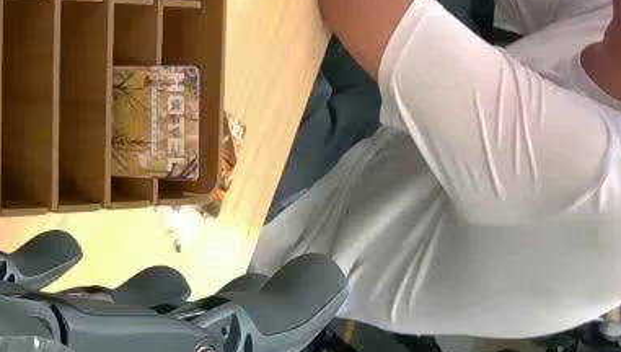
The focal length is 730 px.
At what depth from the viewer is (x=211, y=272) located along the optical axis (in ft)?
2.028

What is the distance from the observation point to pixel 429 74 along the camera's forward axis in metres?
0.629

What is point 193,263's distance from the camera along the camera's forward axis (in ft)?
1.954

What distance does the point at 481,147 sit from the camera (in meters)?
0.645
